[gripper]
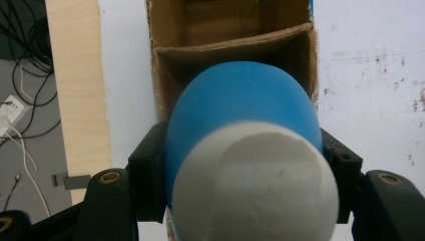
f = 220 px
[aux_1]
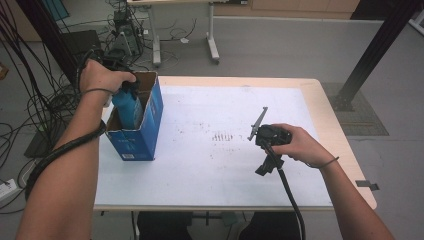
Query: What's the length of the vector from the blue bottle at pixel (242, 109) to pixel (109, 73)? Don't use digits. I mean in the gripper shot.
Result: twelve inches
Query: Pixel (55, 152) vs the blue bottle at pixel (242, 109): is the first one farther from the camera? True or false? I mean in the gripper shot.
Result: true
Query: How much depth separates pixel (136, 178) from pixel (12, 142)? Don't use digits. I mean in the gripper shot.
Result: thirty-eight inches
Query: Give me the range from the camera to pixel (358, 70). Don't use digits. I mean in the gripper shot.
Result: eleven inches
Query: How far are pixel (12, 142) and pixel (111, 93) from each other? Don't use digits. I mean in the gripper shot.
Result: forty-four inches
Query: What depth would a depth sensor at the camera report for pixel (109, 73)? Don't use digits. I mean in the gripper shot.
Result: twelve inches
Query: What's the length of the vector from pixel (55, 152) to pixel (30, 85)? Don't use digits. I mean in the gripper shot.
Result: thirteen inches
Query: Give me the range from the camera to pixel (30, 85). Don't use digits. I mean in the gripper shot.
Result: forty inches
